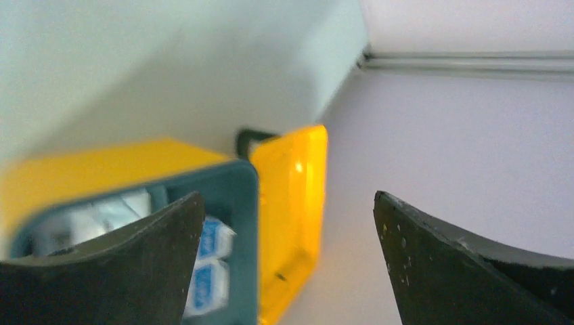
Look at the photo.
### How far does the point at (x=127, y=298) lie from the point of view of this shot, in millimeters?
Roughly 79 millimeters from the viewpoint.

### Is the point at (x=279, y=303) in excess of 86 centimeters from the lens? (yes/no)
no

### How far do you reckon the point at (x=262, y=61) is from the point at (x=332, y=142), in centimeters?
About 23 centimeters, straight-line.

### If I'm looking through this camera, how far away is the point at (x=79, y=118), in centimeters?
Roughly 25 centimeters.

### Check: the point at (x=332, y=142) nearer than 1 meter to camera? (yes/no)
yes

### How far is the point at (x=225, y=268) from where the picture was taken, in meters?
Roughly 0.24 meters.

